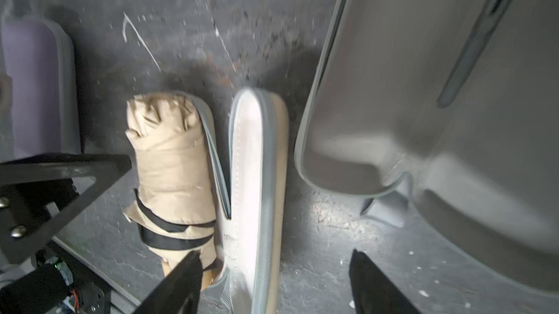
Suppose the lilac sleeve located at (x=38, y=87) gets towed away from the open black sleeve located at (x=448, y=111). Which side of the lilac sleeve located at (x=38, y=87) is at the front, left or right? Left
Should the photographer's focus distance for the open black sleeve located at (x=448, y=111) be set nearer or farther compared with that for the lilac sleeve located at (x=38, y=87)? Nearer
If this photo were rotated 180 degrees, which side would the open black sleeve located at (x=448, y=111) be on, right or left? Left
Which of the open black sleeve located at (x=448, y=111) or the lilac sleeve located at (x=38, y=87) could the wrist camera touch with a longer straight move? The lilac sleeve
